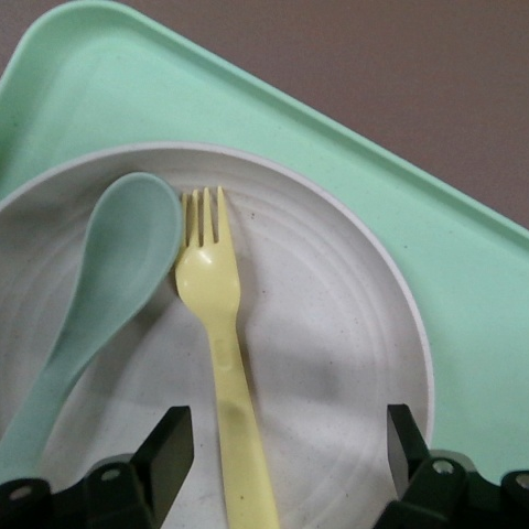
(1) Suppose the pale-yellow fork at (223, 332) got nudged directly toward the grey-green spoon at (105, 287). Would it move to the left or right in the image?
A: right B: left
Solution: B
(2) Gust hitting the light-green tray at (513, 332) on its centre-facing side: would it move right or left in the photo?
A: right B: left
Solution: A
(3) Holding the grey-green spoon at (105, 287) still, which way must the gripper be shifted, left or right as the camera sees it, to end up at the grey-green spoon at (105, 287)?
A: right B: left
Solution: B
